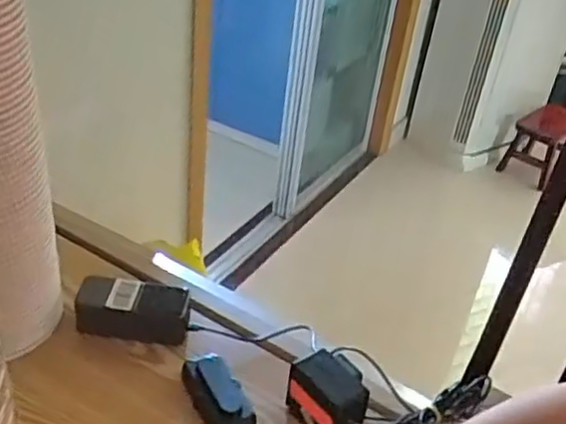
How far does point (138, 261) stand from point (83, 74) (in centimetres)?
113.0

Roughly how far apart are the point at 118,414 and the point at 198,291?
221 millimetres

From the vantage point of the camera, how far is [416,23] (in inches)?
95.87

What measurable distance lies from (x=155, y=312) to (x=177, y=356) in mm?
59

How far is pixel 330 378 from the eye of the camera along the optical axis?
2.304 ft

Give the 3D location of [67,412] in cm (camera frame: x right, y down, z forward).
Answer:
(-22.8, 21.2, 71.9)

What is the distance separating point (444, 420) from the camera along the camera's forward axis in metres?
0.760

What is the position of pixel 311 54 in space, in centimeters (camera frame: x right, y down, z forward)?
(9.0, -51.5, 229.2)

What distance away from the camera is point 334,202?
277.0cm

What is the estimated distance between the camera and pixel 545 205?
1.175 m

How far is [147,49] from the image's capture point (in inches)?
75.25

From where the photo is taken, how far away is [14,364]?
0.753 meters

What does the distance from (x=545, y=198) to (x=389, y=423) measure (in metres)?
0.587

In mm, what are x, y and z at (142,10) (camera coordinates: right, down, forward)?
(-358, -511, 1769)

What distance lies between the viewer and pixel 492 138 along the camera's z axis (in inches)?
107.03

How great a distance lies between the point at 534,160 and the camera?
2712 millimetres
